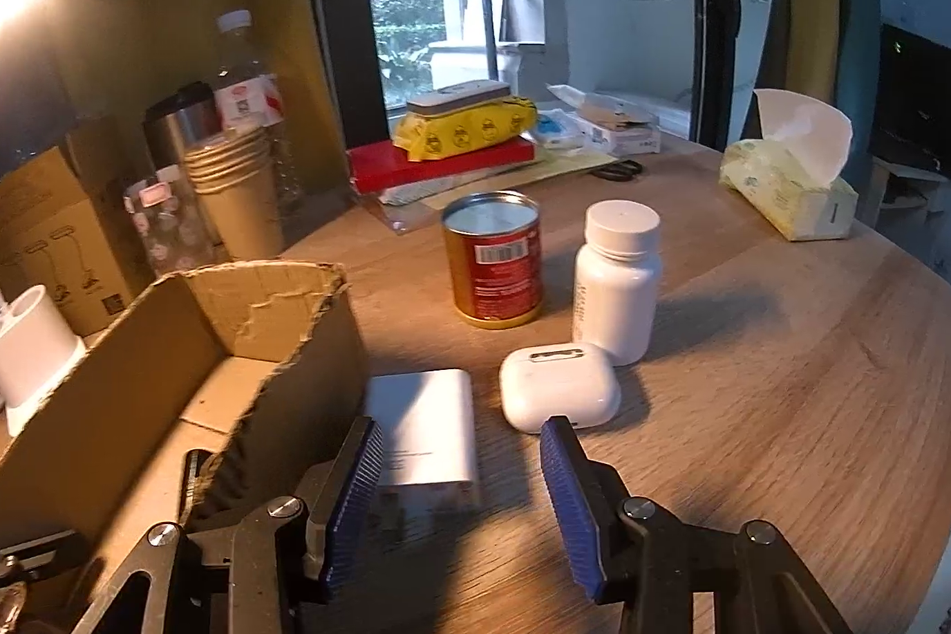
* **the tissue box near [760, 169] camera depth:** 296 millimeters
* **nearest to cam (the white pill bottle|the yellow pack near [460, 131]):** The white pill bottle
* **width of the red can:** 50 millimeters
